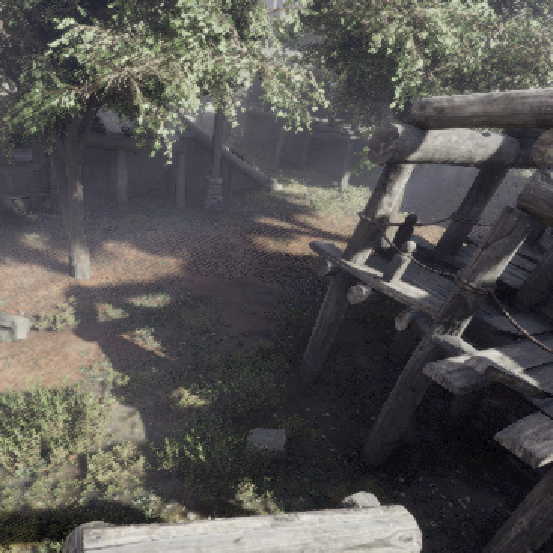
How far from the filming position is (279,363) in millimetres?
9925

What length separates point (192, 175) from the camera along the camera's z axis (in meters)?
21.5

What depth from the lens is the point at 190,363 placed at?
1003 centimetres

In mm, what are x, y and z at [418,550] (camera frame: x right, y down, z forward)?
(1111, 2158, 3591)

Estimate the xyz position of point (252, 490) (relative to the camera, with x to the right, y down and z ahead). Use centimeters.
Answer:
(-37, 326, 695)

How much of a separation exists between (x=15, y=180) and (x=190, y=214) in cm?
607

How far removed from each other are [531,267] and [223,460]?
716 centimetres

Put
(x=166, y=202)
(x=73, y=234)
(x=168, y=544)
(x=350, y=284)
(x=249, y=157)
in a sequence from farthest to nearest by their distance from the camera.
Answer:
(x=249, y=157), (x=166, y=202), (x=73, y=234), (x=350, y=284), (x=168, y=544)

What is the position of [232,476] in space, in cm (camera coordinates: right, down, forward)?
(-64, 294, 672)

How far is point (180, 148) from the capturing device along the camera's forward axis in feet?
60.9

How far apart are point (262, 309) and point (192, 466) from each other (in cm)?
587

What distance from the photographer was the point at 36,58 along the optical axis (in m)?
9.43

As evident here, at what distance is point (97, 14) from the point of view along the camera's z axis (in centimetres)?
951

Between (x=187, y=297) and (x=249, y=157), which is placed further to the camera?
(x=249, y=157)

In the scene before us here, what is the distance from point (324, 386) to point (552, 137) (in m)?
5.92

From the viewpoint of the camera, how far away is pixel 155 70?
799 centimetres

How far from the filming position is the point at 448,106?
22.9 feet

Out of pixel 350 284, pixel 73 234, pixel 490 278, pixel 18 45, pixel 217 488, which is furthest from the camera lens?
pixel 73 234

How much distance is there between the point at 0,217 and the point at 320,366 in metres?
12.8

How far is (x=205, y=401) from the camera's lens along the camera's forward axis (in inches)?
354

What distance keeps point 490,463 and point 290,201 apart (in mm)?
15703

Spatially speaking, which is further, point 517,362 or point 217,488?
point 217,488

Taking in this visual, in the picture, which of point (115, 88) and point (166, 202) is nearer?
point (115, 88)
